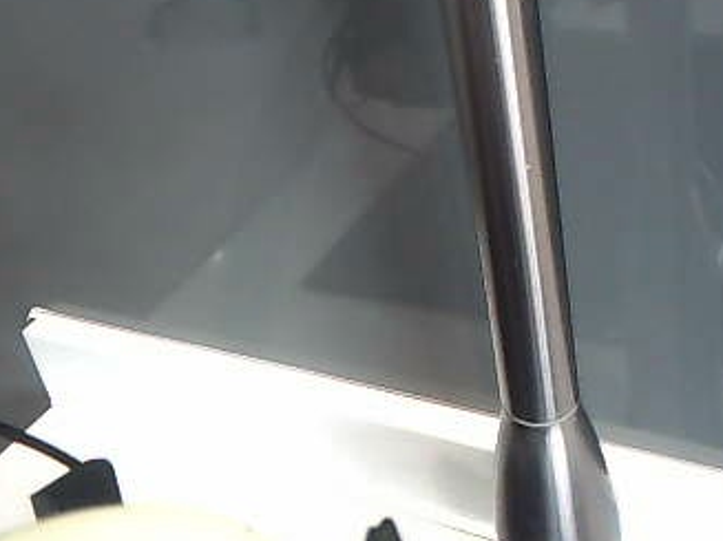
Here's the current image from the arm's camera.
[request] How far into the scene is the point at x=529, y=281, counting from the camera? Report lengths in m. Answer in a sentence.
[reply] The picture puts the point at x=529, y=281 at a depth of 0.282 meters.
[request] what's the real distance the point at x=564, y=460 to the point at x=518, y=257
Report lengths in m. Answer in a sentence.
[reply] distance from the point at x=564, y=460 to the point at x=518, y=257 is roughly 0.076 meters
[request] what depth is the point at x=465, y=62 at
Report lengths in m. Answer in a sentence.
[reply] The camera is separated from the point at x=465, y=62 by 0.248 meters.
[request] what depth is the point at x=67, y=80 at
Report lengths in m. Answer in a sentence.
[reply] In camera coordinates, the point at x=67, y=80 has a depth of 0.452 meters.
